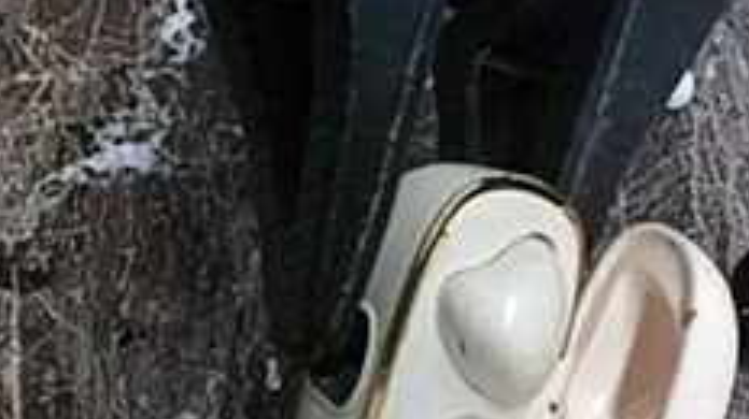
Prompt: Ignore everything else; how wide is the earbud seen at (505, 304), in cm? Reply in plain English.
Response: The real width of the earbud seen at (505, 304) is roughly 1.4cm.

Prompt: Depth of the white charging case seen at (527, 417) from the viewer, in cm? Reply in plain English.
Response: The range from the camera to the white charging case seen at (527, 417) is 13.1cm.

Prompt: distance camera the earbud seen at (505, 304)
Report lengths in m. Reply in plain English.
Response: From the viewpoint of this photo, the earbud seen at (505, 304) is 0.121m away.

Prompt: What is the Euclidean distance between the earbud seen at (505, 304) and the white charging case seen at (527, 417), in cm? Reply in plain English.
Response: The straight-line distance between the earbud seen at (505, 304) and the white charging case seen at (527, 417) is 1.8cm.

